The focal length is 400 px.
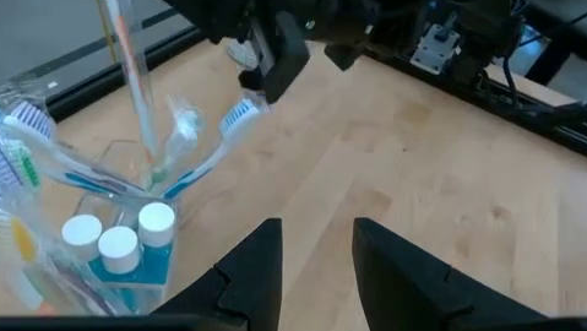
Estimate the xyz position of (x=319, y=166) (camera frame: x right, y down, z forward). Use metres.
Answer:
(0.029, 0.001, 0.457)

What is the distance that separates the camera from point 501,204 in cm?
48.1

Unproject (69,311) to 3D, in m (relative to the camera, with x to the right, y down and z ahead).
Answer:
(-0.113, 0.074, 0.195)

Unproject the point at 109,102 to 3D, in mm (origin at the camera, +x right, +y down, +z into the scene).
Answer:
(-213, -73, 451)

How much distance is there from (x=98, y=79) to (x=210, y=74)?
0.141 metres

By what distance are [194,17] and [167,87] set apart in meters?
0.252

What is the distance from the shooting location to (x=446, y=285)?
0.069 m

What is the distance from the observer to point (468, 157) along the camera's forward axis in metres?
0.531

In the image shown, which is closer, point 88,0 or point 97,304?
point 97,304

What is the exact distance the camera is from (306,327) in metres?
0.322

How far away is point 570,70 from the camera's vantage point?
1.316 m

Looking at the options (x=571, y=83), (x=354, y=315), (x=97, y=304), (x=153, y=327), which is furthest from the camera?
(x=571, y=83)

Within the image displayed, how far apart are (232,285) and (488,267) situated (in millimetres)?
408

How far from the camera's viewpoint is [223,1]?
0.820 feet

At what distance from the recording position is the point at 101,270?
230 millimetres

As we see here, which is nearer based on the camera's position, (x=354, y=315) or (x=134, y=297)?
(x=134, y=297)

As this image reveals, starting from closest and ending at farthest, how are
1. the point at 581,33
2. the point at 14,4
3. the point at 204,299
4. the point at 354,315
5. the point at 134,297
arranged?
the point at 204,299 < the point at 134,297 < the point at 354,315 < the point at 581,33 < the point at 14,4

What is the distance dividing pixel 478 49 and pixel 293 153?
1.165ft

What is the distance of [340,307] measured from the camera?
342 mm

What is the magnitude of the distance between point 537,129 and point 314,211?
0.407 metres

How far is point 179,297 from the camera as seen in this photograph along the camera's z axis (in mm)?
64

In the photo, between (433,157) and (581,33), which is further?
(581,33)

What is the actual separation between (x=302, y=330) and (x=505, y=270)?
0.230m
